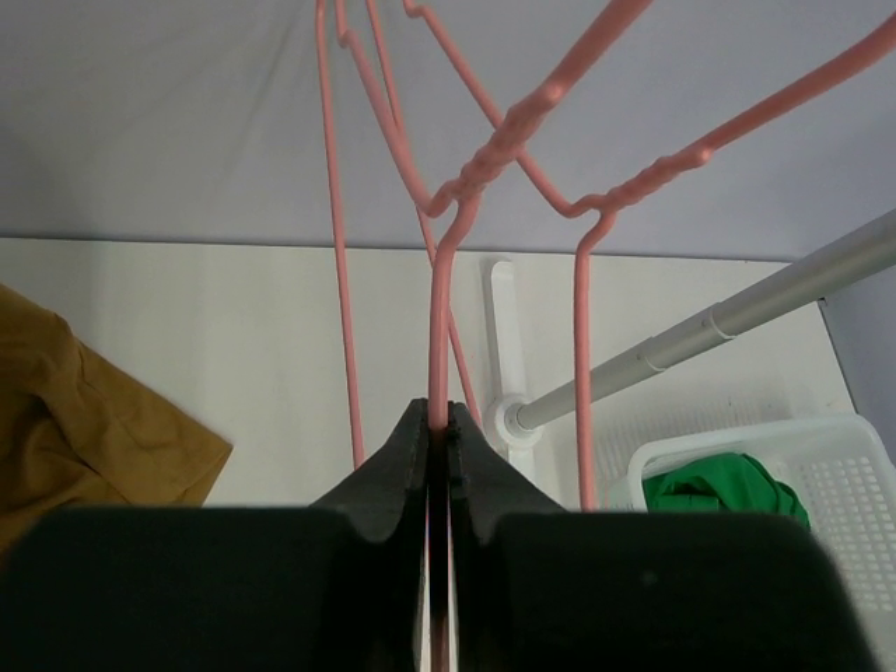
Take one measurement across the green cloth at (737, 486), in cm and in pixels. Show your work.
Actual size ≈ 14.9 cm
Endpoints: (650, 477), (794, 493)
Size in the image = sqrt((794 - 650)^2 + (493 - 477)^2) = 145 px
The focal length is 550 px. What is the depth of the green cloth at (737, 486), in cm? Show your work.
Distance = focal length * actual size / size in the image = 550 * 14.9 / 145 = 56.5 cm
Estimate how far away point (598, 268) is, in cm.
68.9
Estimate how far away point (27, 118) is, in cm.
35.4
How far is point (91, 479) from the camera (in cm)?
42.9
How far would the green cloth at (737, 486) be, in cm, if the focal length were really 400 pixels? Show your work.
Distance = focal length * actual size / size in the image = 400 * 14.9 / 145 = 41.1 cm
